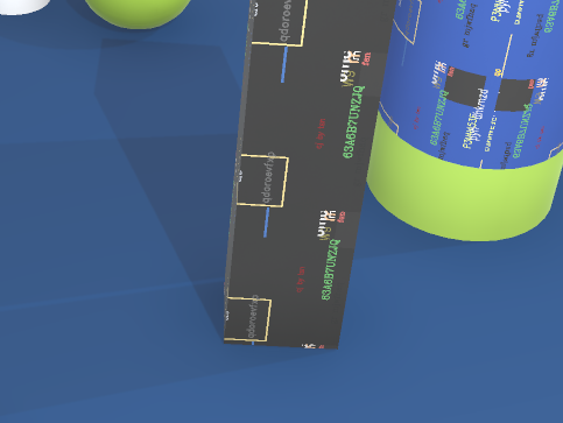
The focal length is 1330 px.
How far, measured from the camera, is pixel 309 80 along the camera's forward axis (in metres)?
0.443

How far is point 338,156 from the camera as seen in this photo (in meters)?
0.464

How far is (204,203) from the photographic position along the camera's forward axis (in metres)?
0.588

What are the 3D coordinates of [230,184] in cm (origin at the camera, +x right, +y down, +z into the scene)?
(-2.3, -1.2, 60.0)

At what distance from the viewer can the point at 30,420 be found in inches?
18.98

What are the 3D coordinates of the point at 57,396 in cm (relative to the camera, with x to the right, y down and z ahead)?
(-8.3, 6.9, 49.2)

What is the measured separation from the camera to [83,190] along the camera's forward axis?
58.7 cm

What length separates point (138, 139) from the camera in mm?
620

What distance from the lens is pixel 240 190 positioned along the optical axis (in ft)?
1.549

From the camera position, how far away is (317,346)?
523mm

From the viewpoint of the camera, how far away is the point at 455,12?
20.49 inches
